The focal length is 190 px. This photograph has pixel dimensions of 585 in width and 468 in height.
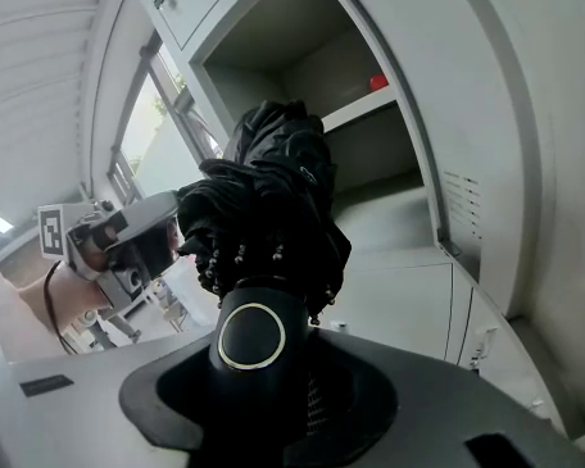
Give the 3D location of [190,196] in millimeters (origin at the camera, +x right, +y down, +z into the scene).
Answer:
(-51, -18, 87)

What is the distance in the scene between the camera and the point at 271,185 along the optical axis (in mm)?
94

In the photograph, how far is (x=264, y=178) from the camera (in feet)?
0.311

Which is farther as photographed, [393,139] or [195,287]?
[195,287]

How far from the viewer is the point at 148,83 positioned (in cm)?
117.3

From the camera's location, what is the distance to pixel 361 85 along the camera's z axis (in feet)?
1.515

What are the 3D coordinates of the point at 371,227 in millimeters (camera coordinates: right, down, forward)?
(158, -12, 380)

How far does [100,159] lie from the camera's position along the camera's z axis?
1.912 m

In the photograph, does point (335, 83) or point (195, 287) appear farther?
point (195, 287)

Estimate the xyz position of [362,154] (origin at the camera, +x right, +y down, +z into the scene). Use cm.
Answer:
(22.8, -25.2, 58.4)

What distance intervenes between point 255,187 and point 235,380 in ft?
0.286

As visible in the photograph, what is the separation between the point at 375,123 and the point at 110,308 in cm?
72.3

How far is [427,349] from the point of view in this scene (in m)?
0.347

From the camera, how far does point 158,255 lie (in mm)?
208

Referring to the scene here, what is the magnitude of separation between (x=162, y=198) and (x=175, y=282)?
1.269 m

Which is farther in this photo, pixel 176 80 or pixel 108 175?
pixel 108 175

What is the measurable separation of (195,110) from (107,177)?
272.3 centimetres

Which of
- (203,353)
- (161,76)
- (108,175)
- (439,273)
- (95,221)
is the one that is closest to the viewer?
(203,353)

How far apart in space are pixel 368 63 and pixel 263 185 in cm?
59.7

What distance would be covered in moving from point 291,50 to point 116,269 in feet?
1.994

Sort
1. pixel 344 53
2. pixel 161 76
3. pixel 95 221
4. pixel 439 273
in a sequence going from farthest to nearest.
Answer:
pixel 161 76
pixel 344 53
pixel 439 273
pixel 95 221

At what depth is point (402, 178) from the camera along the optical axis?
53.5cm

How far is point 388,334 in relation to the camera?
0.373 metres
